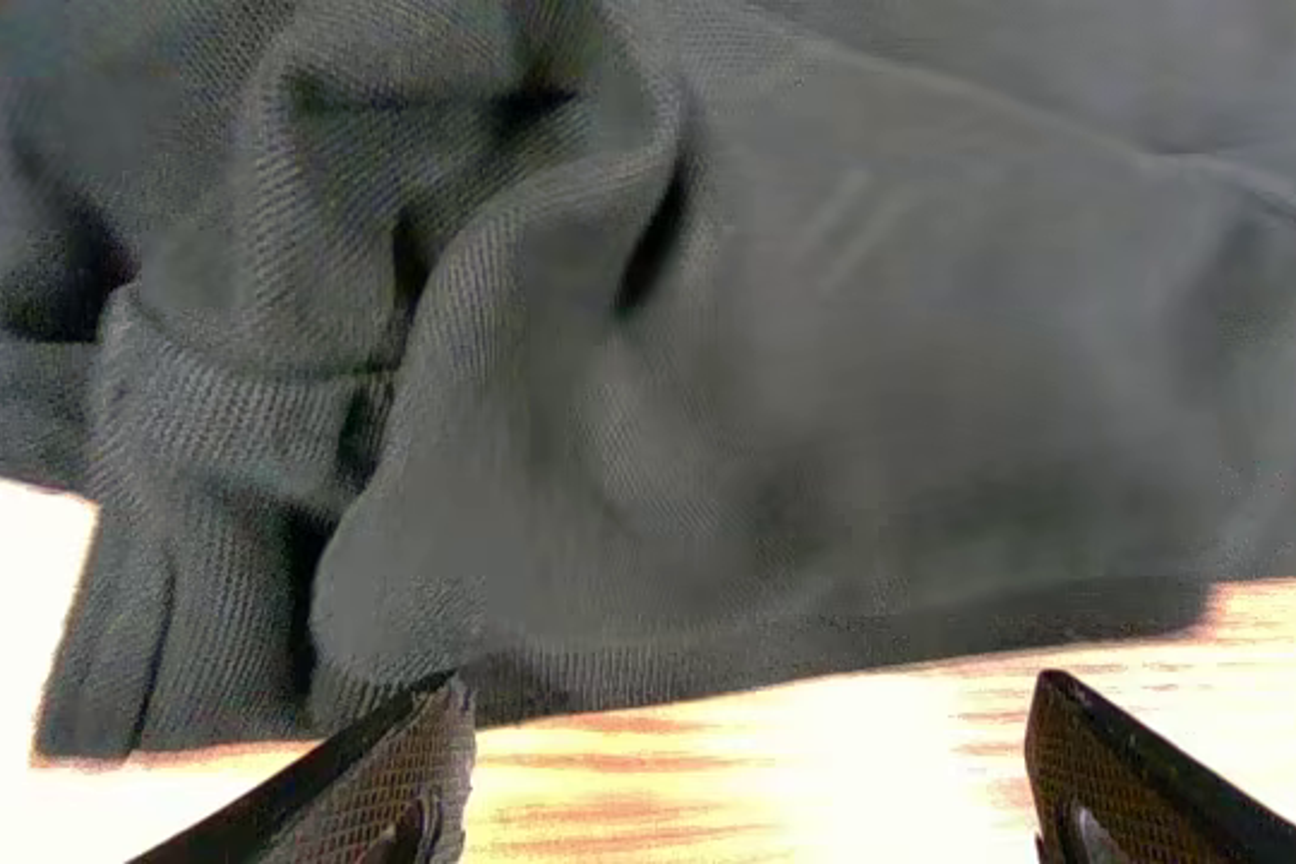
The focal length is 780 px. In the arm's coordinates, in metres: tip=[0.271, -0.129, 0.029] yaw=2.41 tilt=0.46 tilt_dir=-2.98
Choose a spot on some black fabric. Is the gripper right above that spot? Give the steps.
Black fabric: at (620, 351)
Where the gripper would land: (681, 604)
Gap right in the picture ≈ -0.011 m
Gap up in the picture ≈ 0.044 m
Picture right, in the arm's axes = (cos(yaw), sin(yaw)) = (cos(2.41), sin(2.41)) = (-0.744, 0.668)
Picture up, in the arm's axes = (-sin(yaw), cos(yaw)) = (-0.668, -0.744)
Move = gap right × picture right + gap up × picture up = -0.011 × (-0.744, 0.668) + 0.044 × (-0.668, -0.744) = (-0.021, -0.040) m
Target = tip + move = (0.271, -0.129) + (-0.021, -0.040) = (0.250, -0.169) m
Distance to move = √((-0.021)² + (-0.040)²) = 0.045 m
Lined up (within 0.02 m)? 0.045 ≥ 0.02, so no
